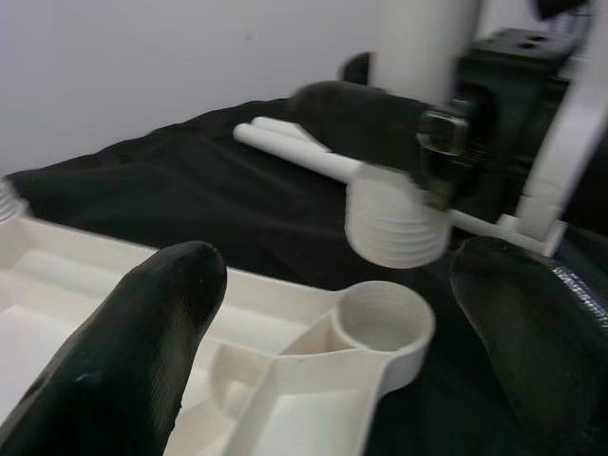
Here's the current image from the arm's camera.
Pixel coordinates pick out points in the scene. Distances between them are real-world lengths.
The straight-line distance between pixel column 417, row 141 and pixel column 165, row 371 is 8.8cm.
Pixel column 250, row 177 has a depth from the camera of 38.2cm.
Pixel column 247, row 361 lies at roughly 19.9cm from the camera.
Pixel column 247, row 361 lies at a distance from pixel column 314, row 85 of about 14.1cm.
From where the picture was taken, pixel column 286, row 136 is about 40.8cm away.
The image puts pixel column 417, row 141 at a depth of 11.2cm.
The direct distance between pixel column 250, row 177 and pixel column 262, row 225 works out to 7.9cm.
The depth of pixel column 314, row 85 is 12.4cm.
